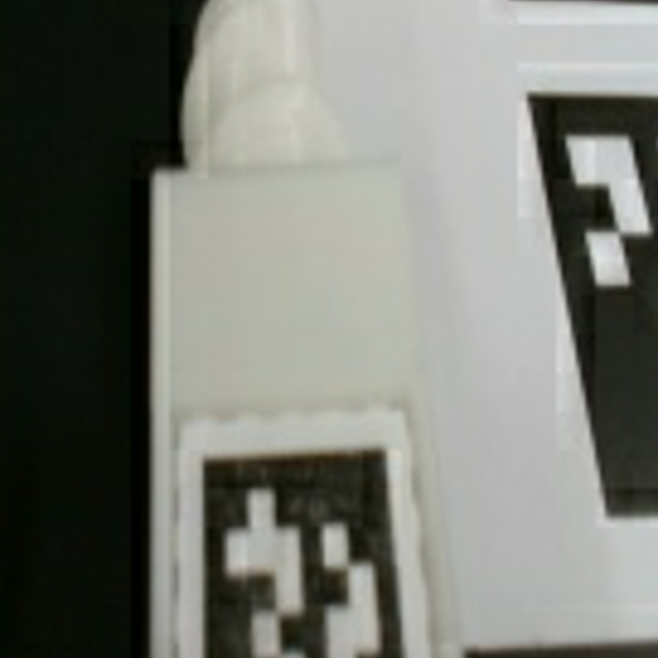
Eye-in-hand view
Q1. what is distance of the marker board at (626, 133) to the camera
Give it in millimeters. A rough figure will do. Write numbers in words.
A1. one hundred forty-seven millimetres

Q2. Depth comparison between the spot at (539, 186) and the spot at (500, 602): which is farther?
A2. the spot at (539, 186)

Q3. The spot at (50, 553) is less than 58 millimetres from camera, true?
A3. nope

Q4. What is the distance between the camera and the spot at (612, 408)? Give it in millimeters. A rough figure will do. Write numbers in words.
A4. one hundred twenty-seven millimetres

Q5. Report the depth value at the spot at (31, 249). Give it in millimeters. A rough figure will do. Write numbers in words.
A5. one hundred eighteen millimetres

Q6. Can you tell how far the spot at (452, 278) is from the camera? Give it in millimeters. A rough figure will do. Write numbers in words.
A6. one hundred thirty millimetres

